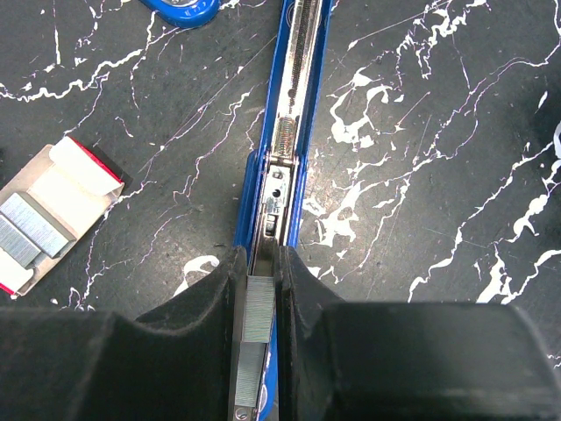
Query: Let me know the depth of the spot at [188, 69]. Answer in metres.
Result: 0.182 m
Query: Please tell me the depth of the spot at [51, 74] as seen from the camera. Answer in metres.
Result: 0.178 m
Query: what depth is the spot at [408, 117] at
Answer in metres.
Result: 0.193 m
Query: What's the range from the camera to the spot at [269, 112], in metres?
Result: 0.173 m
